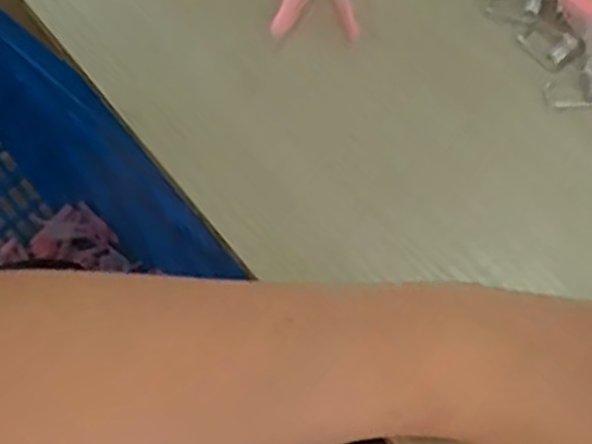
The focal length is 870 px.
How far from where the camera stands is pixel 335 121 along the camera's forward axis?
0.346m

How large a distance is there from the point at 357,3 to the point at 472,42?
0.168ft

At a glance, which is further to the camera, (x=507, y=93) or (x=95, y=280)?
(x=507, y=93)

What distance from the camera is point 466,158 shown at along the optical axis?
0.330 metres

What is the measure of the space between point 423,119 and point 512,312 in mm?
121

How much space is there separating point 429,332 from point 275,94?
15.3cm

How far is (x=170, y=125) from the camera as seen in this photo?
354 mm

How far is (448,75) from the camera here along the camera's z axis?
0.351m

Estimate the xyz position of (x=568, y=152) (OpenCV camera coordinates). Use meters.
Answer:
(0.105, -0.027, 0.328)

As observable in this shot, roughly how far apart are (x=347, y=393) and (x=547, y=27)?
0.642ft

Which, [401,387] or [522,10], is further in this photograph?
[522,10]

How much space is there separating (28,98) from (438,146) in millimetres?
767

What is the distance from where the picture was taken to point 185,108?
1.181ft

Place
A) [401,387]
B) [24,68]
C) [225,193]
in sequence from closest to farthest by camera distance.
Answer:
[401,387], [225,193], [24,68]

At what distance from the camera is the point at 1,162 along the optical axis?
107.9 cm

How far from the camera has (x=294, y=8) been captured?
1.206 feet

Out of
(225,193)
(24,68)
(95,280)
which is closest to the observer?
(95,280)

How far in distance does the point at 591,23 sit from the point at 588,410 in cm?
17.6

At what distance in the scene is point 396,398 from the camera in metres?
0.236

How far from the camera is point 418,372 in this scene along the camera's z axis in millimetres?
234

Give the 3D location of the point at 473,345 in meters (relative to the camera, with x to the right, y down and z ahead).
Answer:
(0.049, 0.034, 0.233)

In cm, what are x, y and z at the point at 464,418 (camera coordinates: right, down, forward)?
(4.6, 5.3, 23.1)

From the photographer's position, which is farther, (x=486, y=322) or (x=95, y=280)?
(x=95, y=280)
